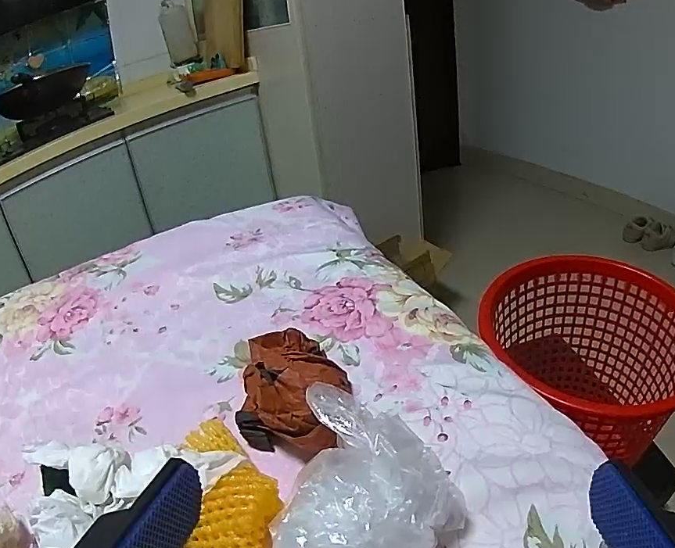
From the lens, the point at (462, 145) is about 2.619m away.
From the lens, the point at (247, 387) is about 0.278m away.
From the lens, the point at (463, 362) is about 0.312m away.
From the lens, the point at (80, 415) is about 0.328m away.
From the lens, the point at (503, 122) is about 2.317m away.
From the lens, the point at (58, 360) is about 0.393m away.
